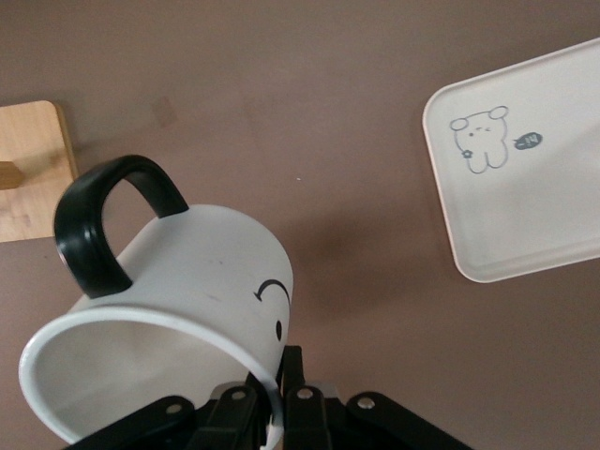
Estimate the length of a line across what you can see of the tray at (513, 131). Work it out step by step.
True size ≈ 21.9 cm
Edge pixels: (508, 68), (554, 266)
Apparent size = √((554 − 508)² + (266 − 68)²) = 203 px
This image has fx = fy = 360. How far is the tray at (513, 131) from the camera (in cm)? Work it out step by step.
Depth = focal length × true size / apparent size = 360 × 21.9 / 203 = 38.8 cm
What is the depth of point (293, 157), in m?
0.410
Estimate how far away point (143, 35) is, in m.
0.402
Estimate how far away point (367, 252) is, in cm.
42.3
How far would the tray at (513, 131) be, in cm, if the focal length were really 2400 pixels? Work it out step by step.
Depth = focal length × true size / apparent size = 2400 × 21.9 / 203 = 258.9 cm
